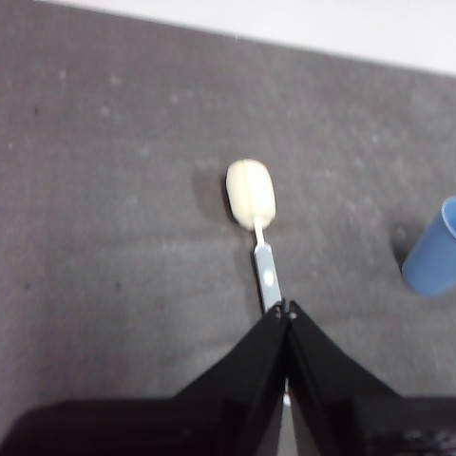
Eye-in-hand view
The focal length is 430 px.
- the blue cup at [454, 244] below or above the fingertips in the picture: above
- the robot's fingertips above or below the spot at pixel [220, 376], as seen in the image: above
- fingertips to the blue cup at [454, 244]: 36.6 centimeters
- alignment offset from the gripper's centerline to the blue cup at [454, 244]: 17.7 centimeters right, 10.2 centimeters down
